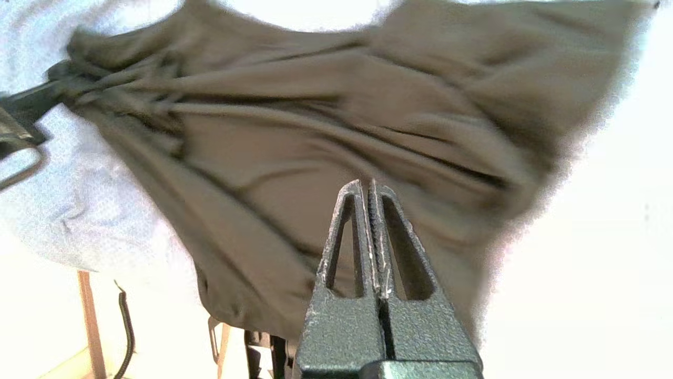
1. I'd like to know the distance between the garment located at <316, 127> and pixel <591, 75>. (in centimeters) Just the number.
22.1
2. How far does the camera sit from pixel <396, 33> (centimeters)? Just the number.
29.2
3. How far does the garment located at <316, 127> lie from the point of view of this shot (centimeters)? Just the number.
32.2
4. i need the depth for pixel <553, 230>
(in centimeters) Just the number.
27.6
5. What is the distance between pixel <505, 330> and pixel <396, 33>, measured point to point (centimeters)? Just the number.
27.9
